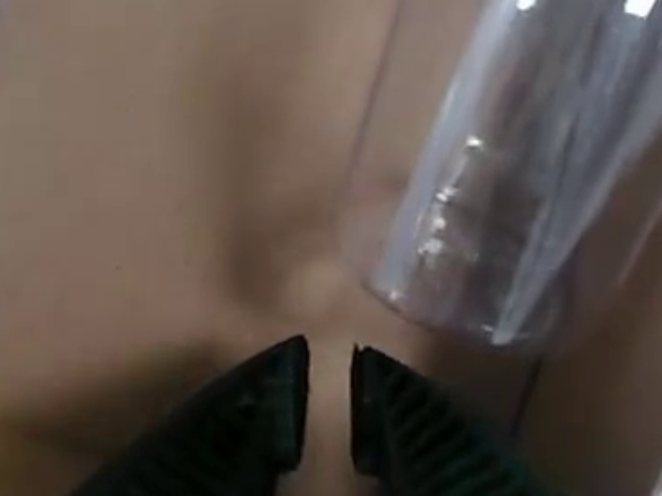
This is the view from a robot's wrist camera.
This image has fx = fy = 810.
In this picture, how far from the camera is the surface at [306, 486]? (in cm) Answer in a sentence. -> The distance from the camera to the surface at [306, 486] is 14.8 cm.
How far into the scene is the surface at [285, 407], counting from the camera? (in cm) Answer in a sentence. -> By my estimate, the surface at [285, 407] is 12.2 cm from the camera.
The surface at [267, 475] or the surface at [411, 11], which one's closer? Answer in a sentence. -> Comparing the surface at [411, 11] with the surface at [267, 475], the nearer to the camera is the surface at [267, 475].
